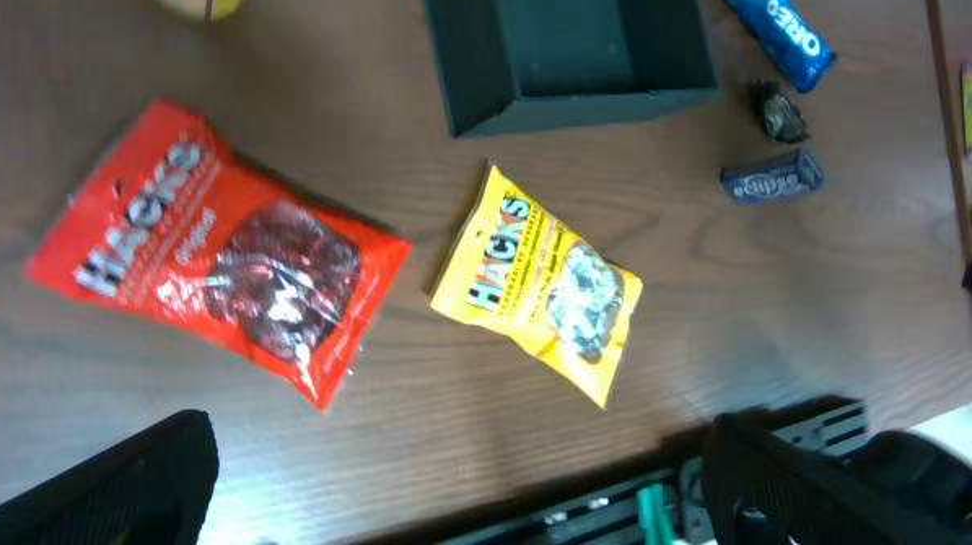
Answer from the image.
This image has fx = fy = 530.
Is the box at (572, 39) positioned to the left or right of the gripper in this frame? right
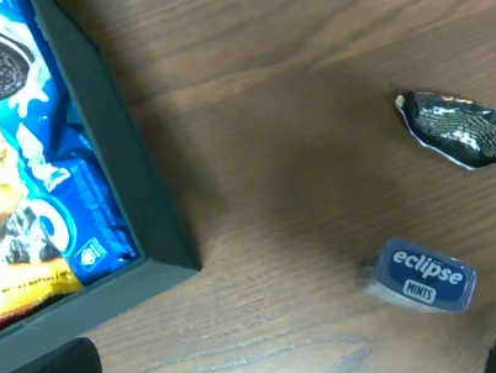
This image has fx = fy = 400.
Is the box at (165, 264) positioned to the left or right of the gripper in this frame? left
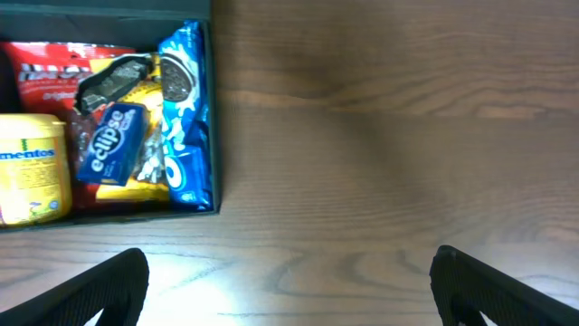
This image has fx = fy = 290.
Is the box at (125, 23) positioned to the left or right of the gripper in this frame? left
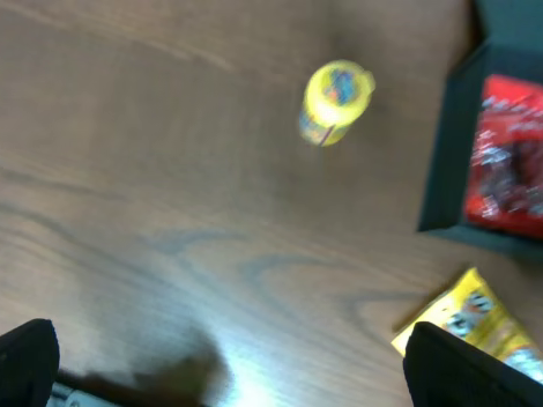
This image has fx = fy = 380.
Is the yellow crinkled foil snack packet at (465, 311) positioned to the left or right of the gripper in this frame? right
